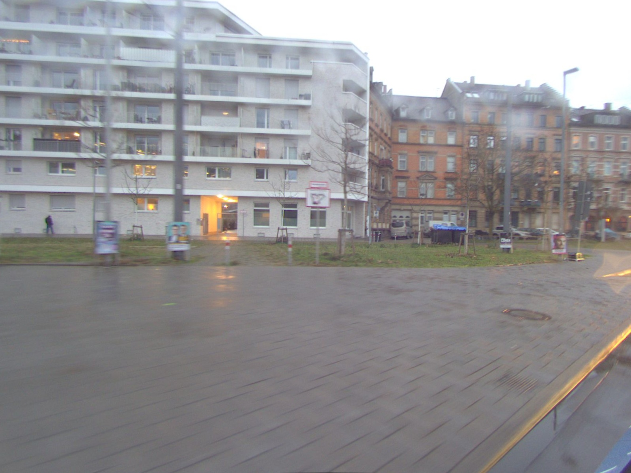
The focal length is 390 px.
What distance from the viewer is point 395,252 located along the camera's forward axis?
63.1 ft

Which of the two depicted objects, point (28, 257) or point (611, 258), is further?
point (611, 258)

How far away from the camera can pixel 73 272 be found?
9.89 meters

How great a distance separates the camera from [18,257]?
12.9 meters

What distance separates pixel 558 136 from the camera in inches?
2168

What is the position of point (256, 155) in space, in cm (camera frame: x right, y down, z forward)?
(-555, -748, 3748)

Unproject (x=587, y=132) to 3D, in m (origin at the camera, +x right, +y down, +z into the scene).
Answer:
(39.56, -14.61, 55.36)

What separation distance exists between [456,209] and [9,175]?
167 feet

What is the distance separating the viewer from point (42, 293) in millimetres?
7124

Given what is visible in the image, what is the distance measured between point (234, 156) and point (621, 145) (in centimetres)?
5616

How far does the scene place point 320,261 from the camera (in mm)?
13363

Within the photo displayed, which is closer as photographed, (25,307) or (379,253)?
(25,307)

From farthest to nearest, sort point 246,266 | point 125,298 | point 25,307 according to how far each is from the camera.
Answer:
point 246,266
point 125,298
point 25,307

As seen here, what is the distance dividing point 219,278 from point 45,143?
35792mm

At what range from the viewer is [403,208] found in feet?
177

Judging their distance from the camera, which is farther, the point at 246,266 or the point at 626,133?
the point at 626,133

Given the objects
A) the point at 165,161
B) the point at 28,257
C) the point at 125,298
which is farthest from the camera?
the point at 165,161

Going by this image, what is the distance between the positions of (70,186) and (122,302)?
36213 mm

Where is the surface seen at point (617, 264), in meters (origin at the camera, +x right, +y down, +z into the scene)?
(12.87, 1.16, 16.24)

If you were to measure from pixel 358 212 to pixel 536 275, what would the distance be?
1207 inches

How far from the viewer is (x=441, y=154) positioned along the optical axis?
53.9m

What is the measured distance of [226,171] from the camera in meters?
37.8

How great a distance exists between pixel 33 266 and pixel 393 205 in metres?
46.9
